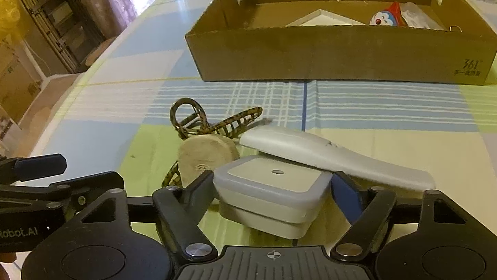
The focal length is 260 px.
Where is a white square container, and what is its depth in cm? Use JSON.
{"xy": [275, 196], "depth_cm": 11.2}
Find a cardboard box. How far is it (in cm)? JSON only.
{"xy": [240, 38], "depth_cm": 24.1}
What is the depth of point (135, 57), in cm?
36.9
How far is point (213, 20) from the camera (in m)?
0.302
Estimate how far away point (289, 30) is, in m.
0.226
